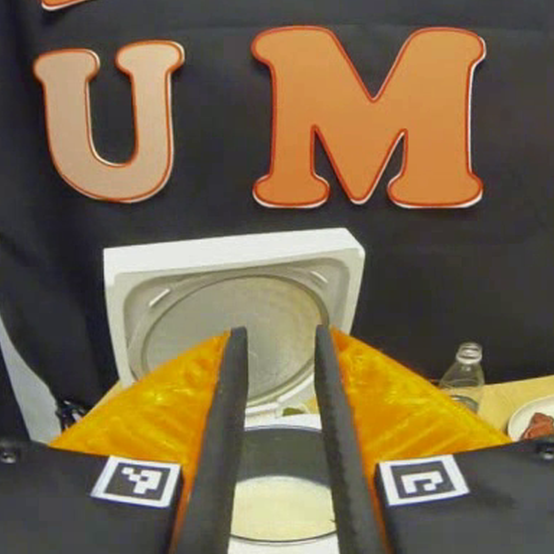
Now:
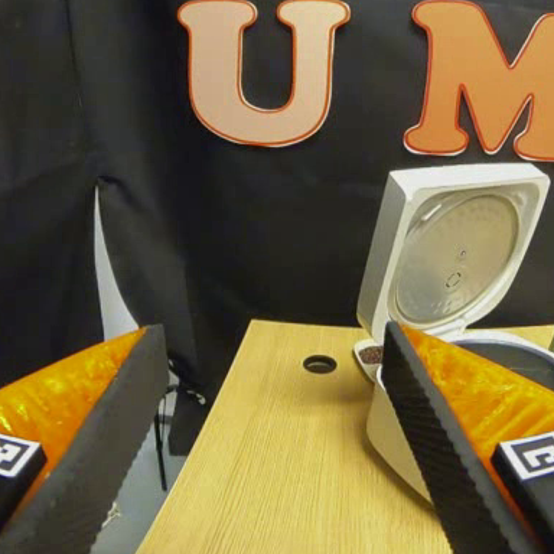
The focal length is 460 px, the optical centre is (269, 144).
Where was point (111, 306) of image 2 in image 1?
[9, 354]
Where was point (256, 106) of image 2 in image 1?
[106, 160]
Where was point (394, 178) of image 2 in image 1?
[104, 256]
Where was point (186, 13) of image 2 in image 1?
[40, 66]
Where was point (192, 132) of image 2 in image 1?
[59, 186]
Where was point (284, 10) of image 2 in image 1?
[122, 57]
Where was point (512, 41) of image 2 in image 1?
[375, 68]
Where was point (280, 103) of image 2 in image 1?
[127, 156]
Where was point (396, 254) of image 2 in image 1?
[119, 341]
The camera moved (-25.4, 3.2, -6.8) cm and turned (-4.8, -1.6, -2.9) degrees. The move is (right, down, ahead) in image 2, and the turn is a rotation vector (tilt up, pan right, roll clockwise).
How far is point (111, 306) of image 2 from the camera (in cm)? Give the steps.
Same point in image 1: (9, 354)
Lens distortion: too large to triangulate
Estimated depth ≈ 100.2 cm
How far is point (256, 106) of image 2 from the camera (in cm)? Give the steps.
Same point in image 1: (106, 160)
Lens distortion: too large to triangulate
Estimated depth ≈ 88.8 cm
